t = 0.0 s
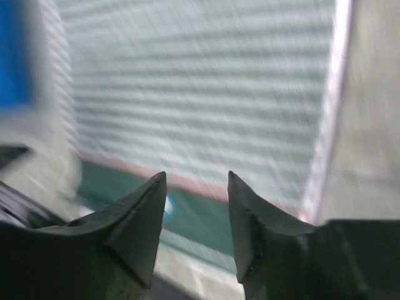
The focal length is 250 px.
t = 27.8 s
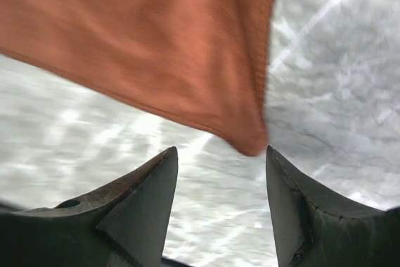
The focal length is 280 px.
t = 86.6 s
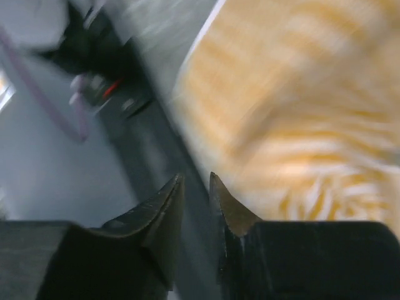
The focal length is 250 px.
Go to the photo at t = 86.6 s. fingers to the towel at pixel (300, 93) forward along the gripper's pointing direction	6 in
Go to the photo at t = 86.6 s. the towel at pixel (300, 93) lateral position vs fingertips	5 in to the right
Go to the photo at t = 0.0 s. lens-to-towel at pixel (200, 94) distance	10 in
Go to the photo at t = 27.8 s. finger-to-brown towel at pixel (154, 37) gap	3 in
